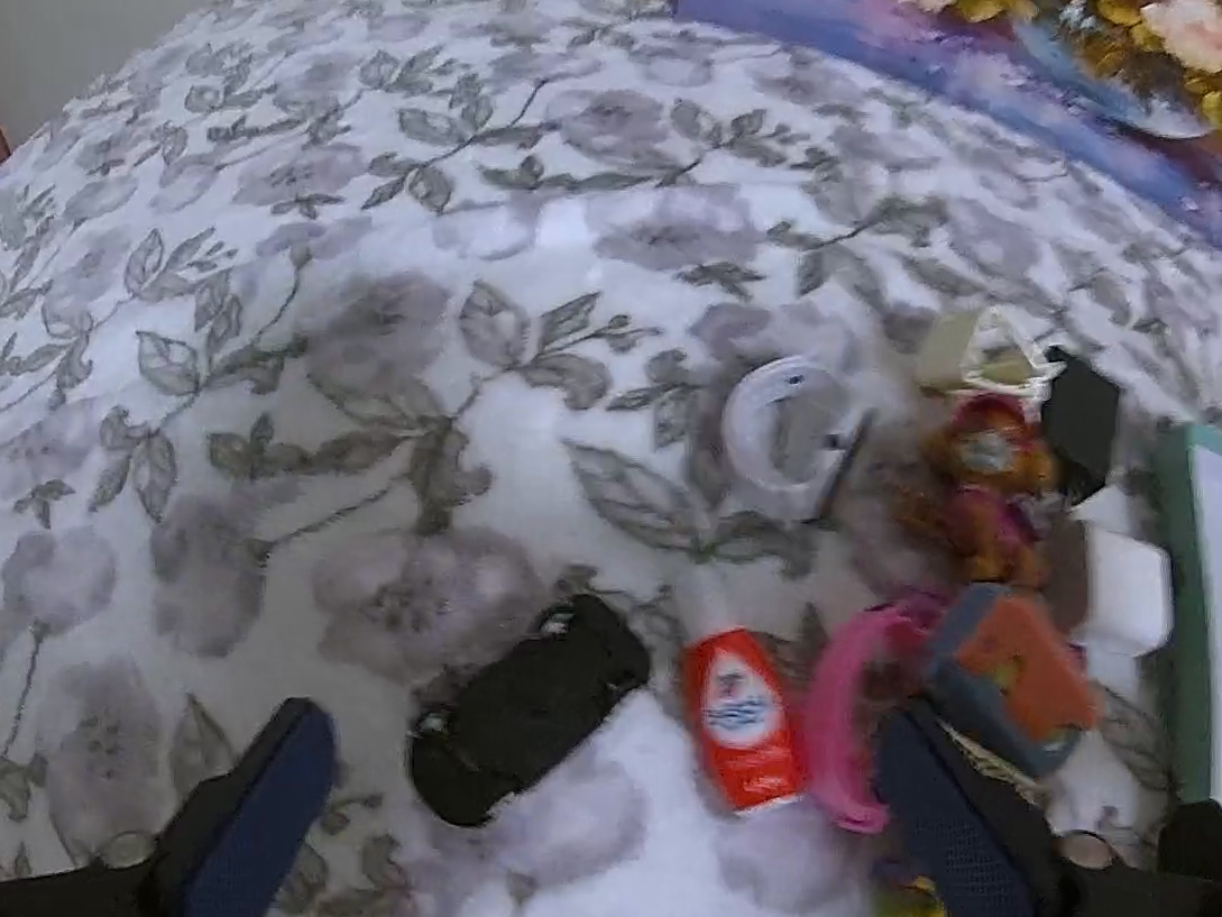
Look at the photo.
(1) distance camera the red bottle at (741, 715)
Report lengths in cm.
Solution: Close to 18.3 centimetres.
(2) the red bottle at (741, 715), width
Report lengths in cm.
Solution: Just about 2.8 centimetres.
